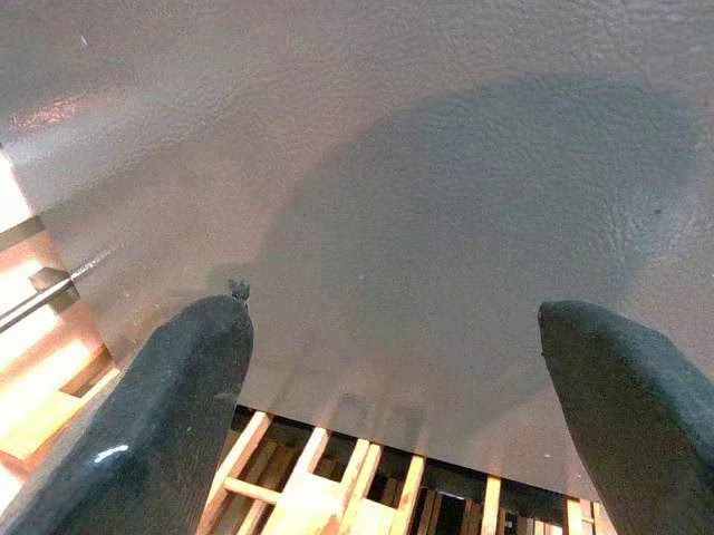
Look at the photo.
What's the distance from my viewpoint to the point at 137,196, in mm? Just the number.
Answer: 233
Which sits in front relative to the camera, the point at 57,395 or the point at 686,210?
Answer: point at 686,210
Quick one: depth of the point at 93,93, in mm? Just the number.
Answer: 204
For this image, is the camera closer to the point at 683,385 or not, when compared with the point at 211,129? True or false?
Answer: true
How far back from the lens is the point at 95,37, in mm? Just the number.
Answer: 187
Tell me the distance between the point at 211,129 and the point at 686,210. Give it in mm. Just the number.
Answer: 180
Next, the distance between the point at 57,395 and the point at 95,37. Give it in mm. Just the number.
Answer: 311
